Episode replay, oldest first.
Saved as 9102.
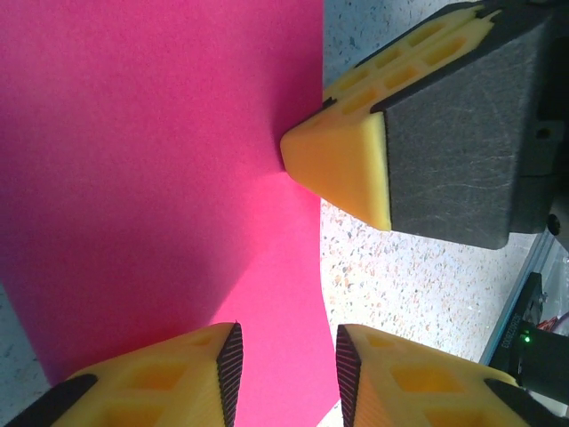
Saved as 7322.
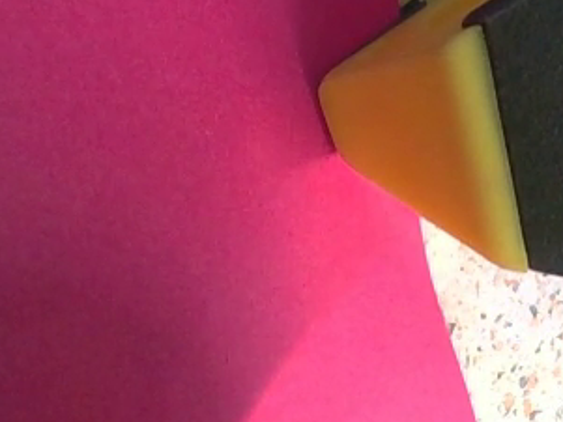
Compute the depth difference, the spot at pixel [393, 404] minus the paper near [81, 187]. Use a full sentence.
With the paper near [81, 187] set to zero depth, the spot at pixel [393, 404] sits at 32 mm.
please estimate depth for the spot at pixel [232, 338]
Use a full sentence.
From the viewpoint of this photo, the spot at pixel [232, 338] is 114 mm away.
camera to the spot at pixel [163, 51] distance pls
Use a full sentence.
The spot at pixel [163, 51] appears at a camera distance of 107 mm.
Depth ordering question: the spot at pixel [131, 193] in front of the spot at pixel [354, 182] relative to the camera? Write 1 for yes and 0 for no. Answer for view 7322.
1
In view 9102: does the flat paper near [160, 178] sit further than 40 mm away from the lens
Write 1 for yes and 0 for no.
1
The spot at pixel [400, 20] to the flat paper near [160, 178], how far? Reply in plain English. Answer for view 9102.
Straight-line distance, the spot at pixel [400, 20] to the flat paper near [160, 178]: 146 mm.
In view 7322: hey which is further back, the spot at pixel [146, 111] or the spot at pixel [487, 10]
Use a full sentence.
Between the spot at pixel [146, 111] and the spot at pixel [487, 10], the greater distance from the camera belongs to the spot at pixel [146, 111].
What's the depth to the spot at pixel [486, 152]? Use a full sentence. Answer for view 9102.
The picture puts the spot at pixel [486, 152] at a depth of 80 mm.
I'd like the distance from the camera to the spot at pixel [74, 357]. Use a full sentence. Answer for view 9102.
Along the camera's viewing axis, the spot at pixel [74, 357] is 85 mm out.
